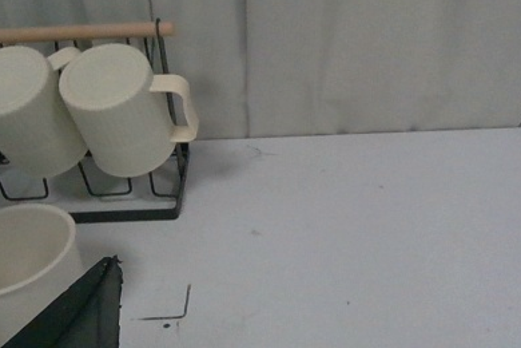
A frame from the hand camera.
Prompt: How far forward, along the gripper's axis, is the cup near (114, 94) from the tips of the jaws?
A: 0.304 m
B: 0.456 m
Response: A

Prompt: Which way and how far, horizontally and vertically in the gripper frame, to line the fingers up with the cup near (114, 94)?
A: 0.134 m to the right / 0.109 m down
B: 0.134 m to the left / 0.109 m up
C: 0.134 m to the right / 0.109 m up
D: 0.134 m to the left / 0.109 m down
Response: D

